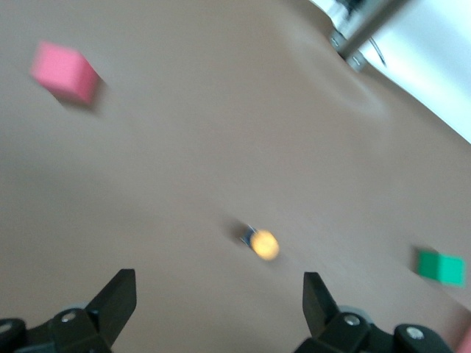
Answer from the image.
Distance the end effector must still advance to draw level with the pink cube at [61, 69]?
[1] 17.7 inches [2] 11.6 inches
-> 2
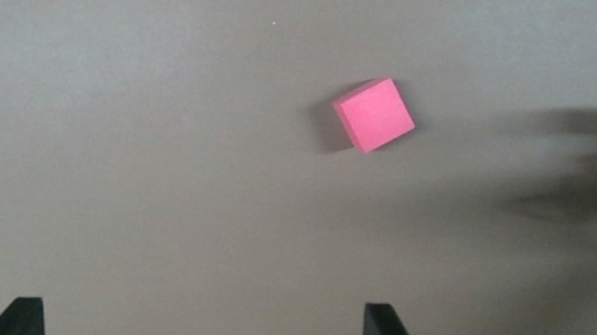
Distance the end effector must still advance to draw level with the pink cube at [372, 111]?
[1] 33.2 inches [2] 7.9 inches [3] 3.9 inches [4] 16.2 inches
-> 4
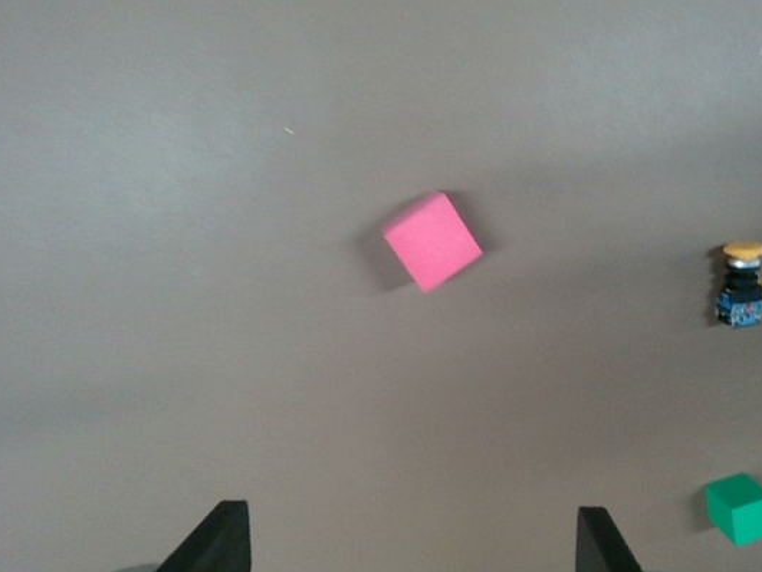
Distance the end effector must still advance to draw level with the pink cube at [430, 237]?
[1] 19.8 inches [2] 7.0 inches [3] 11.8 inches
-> 3
